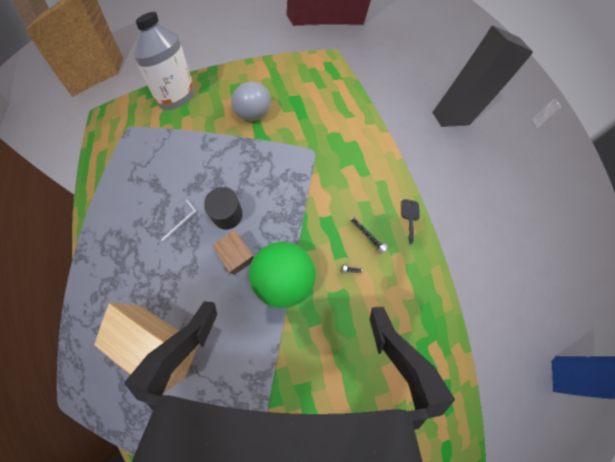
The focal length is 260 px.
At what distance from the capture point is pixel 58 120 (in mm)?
1048

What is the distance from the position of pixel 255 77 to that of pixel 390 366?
47.6cm

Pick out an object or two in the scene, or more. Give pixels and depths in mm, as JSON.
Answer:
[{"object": "cylinder", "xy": [224, 207], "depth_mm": 262}, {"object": "block", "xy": [234, 253], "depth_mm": 258}, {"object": "ball", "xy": [281, 275], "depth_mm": 219}, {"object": "hex key", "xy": [181, 222], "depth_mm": 285}, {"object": "bolt", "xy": [349, 269], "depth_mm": 288}]

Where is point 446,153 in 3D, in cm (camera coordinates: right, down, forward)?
(76.2, -42.4, 121.1)

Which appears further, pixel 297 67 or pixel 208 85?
pixel 297 67

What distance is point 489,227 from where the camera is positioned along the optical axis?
3.642ft

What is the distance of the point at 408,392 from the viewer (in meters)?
0.26

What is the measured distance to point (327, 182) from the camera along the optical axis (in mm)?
327

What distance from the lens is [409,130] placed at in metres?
1.22

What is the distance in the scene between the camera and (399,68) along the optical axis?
1.39m

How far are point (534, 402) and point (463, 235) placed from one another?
119.9 centimetres

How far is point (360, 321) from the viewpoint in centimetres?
28.0

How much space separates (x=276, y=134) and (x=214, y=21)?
1.94 metres

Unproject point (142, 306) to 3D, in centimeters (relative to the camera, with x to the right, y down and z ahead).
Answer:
(-19.8, 9.2, 25.4)

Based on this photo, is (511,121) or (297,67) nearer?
(297,67)

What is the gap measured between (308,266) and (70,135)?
1794 millimetres

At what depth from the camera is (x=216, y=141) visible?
32.6cm
